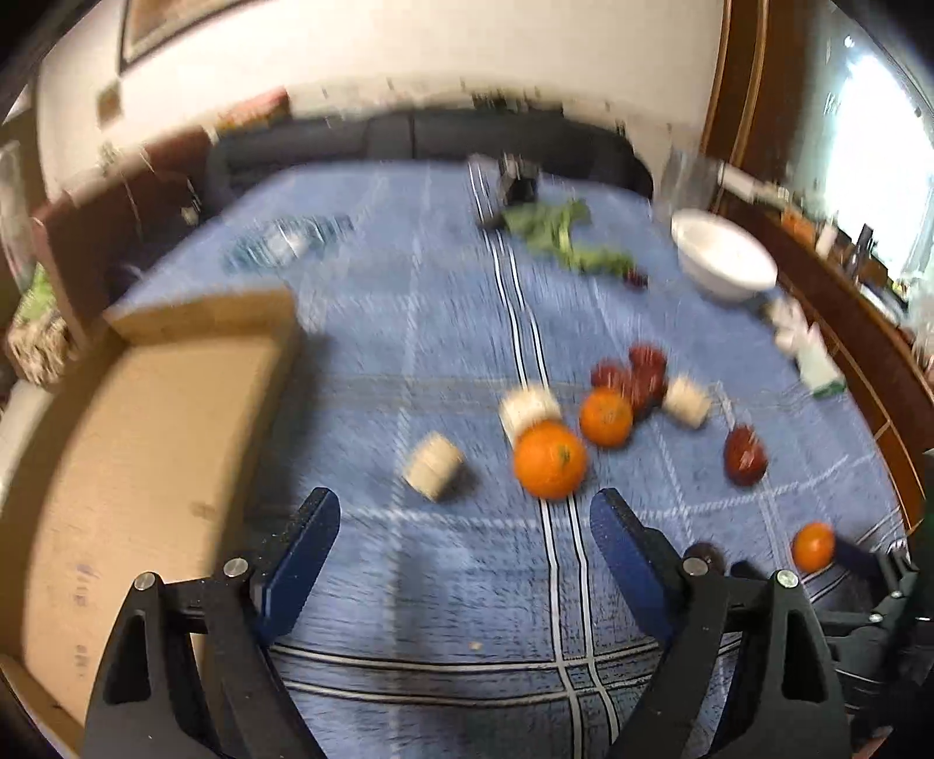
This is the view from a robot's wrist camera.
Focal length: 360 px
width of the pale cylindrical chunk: 2.1 centimetres.
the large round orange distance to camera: 15.3 centimetres.
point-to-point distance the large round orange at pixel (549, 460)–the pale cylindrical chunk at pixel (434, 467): 5.0 centimetres.
